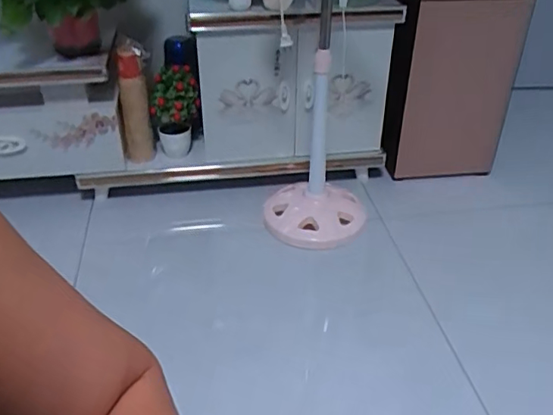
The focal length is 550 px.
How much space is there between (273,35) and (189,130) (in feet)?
1.142

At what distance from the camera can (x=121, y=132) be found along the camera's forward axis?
57.12 inches

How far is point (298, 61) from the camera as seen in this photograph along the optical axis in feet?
4.160

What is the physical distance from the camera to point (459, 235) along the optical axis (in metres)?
1.588

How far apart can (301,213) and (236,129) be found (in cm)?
29.4

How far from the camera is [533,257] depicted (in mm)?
1524

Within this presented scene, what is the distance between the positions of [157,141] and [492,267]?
1007mm

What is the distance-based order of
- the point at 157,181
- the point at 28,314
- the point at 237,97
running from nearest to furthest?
the point at 28,314 < the point at 237,97 < the point at 157,181

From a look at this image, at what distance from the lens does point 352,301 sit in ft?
4.749

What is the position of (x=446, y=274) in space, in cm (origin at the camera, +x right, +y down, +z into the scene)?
(49.4, 19.5, 159.6)

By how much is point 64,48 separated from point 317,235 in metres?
0.757

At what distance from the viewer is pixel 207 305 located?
1.619 m

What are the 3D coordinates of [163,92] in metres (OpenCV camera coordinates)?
(-0.285, -0.289, 1.382)

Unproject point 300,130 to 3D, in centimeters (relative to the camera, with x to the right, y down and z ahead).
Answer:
(6.2, -20.1, 143.5)

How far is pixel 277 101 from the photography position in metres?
1.388

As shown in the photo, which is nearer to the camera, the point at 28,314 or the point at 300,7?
the point at 28,314

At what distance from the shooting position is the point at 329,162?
1509 mm

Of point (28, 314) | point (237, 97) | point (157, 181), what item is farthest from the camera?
point (157, 181)

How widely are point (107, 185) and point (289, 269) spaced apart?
0.543 metres

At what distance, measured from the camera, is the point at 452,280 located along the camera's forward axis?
1.588 m

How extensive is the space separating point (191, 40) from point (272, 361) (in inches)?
36.07

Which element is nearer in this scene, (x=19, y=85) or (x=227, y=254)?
(x=19, y=85)

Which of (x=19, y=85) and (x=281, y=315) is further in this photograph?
(x=281, y=315)
